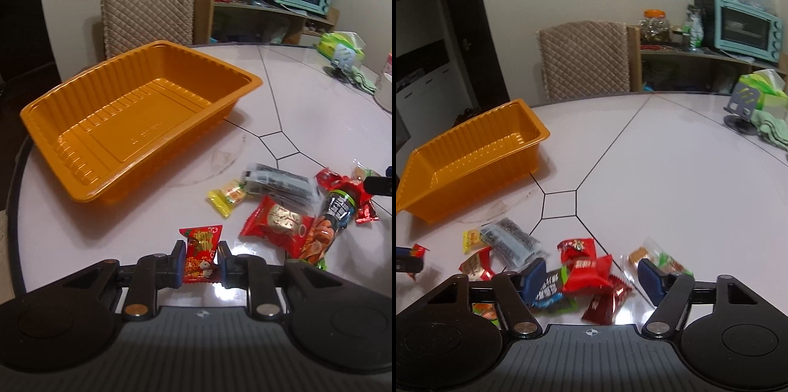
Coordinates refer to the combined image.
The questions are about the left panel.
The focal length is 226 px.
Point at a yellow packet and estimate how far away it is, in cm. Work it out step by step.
Position in the image: (230, 196)
Opposite edges: (213, 207), (242, 187)
Span in pixels = √((242 - 213)² + (207 - 187)²) = 35 px
Actual span ≈ 3.8 cm
Depth = focal length × actual span / span in pixels = 226 × 3.8 / 35 = 24.5 cm
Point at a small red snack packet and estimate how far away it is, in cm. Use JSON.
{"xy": [201, 238], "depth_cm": 15.8}
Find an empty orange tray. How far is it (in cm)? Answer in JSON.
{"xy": [154, 45], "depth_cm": 33.0}
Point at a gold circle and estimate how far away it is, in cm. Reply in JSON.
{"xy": [275, 223], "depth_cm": 20.2}
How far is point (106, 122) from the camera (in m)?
0.303
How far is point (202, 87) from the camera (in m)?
0.336
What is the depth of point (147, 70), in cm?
34.7
